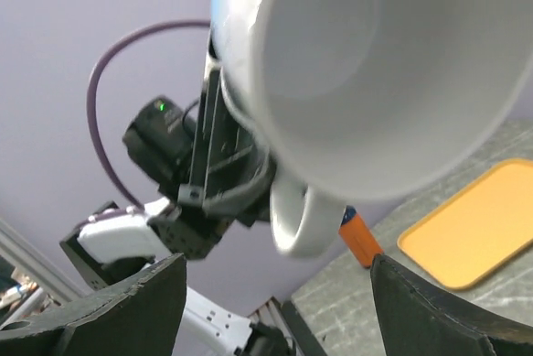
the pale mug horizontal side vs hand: right
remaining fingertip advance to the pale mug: 5.2 centimetres
